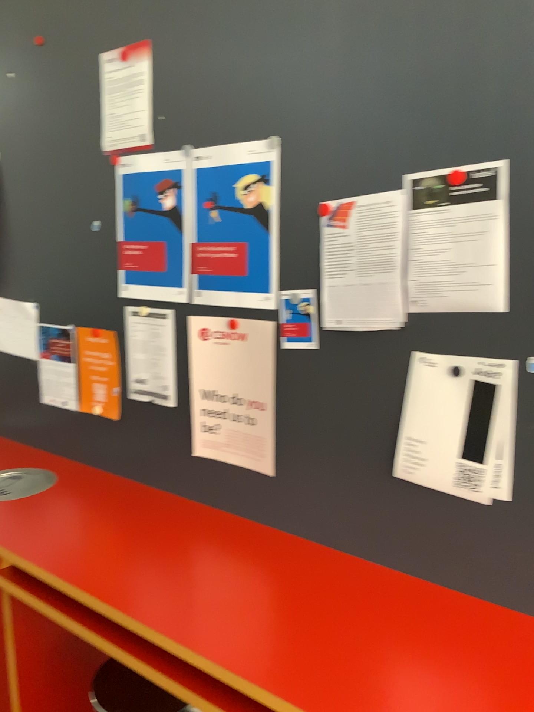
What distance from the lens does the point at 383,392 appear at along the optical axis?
137 cm

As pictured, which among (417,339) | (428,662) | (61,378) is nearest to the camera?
(428,662)

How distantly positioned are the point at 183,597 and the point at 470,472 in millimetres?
676

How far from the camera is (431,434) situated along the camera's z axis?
51.7 inches

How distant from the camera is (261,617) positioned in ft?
4.03

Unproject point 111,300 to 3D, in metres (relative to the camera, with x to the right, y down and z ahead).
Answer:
(-0.49, -0.15, 1.88)

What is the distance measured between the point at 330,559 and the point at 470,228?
0.85 metres

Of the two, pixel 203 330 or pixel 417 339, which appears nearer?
pixel 417 339

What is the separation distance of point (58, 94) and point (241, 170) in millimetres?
799

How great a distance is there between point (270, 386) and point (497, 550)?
2.14 feet

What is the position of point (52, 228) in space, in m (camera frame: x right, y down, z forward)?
(-0.72, -0.41, 2.01)

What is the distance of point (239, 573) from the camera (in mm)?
1400

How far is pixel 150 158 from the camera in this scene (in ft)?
5.57

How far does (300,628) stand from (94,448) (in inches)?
42.6

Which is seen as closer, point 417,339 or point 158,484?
point 417,339

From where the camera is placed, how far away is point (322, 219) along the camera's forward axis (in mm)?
1404

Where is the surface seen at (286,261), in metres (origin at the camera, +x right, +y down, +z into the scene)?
(0.05, -0.22, 1.48)

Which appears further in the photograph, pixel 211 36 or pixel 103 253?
pixel 103 253

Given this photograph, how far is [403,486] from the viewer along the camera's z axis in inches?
53.9

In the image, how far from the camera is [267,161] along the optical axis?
1.47 m

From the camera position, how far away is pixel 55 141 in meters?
1.94

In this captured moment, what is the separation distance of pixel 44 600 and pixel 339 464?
0.78 m

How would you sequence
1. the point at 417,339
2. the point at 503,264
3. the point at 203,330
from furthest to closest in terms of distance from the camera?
1. the point at 203,330
2. the point at 417,339
3. the point at 503,264
